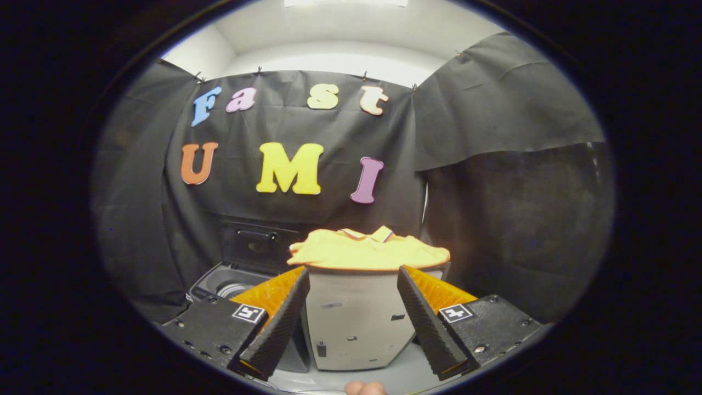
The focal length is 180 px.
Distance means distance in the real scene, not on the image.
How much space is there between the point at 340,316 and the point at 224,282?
1.696 ft

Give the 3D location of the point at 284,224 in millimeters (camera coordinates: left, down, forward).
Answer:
(401, 162, 924)

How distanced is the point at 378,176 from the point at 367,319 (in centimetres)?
85.4

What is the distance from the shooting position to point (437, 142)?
2.758ft

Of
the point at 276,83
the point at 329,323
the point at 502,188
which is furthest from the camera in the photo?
the point at 276,83

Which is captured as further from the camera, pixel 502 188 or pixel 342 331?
pixel 502 188

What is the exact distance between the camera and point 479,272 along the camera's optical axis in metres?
0.549

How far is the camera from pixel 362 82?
1.020 m

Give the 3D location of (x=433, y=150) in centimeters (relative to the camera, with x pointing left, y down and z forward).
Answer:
(-43.1, -31.5, 88.3)

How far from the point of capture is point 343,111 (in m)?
0.995

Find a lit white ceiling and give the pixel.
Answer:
(351, 33)

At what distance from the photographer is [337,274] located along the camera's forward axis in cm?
35.8

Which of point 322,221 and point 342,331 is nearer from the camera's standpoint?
point 342,331

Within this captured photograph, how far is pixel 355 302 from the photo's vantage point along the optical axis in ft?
1.224

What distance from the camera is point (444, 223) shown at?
0.822 m

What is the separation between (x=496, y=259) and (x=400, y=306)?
1.445 ft

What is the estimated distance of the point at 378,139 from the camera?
40.48 inches

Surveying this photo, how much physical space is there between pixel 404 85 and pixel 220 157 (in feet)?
4.785
